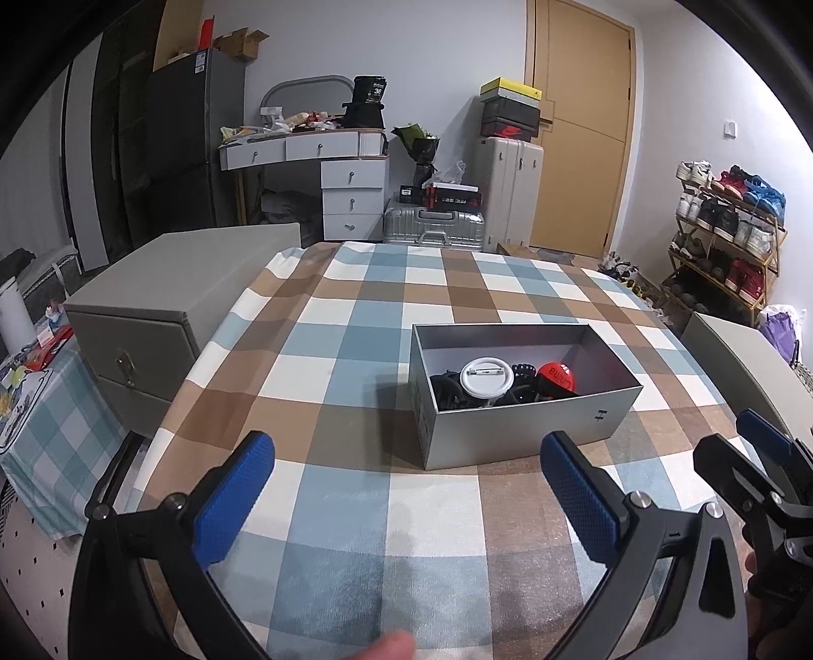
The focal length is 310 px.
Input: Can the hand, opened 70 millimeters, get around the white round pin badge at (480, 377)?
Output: yep
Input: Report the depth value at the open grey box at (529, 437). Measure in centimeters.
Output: Looks like 20.8 centimeters.
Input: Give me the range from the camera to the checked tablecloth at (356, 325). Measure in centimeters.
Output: 36.3 centimeters, roughly.
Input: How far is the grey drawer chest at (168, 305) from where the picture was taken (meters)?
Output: Maybe 0.298 meters.
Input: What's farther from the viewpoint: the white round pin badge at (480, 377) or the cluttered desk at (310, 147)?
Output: The cluttered desk is the more distant one.
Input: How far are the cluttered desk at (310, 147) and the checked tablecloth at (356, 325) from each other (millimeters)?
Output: Best guess: 1435 millimeters.
